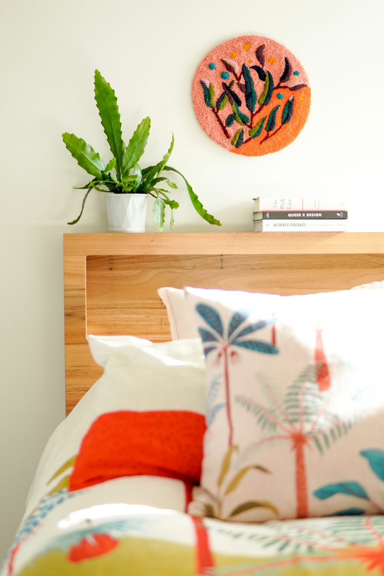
**Question:** From the image, estimate how long the book with white cover at column 299, row 204 really is. Tell me briefly.
**Answer:** Approximately 0.25 m.

**Question:** Please work out how wide the faceted white pot is. Tell me briefly.
**Answer:** Approximately 0.11 m.

**Question:** How far off is the faceted white pot from whoever took this picture? Tell me briefly.
**Answer:** Around 2.09 m.

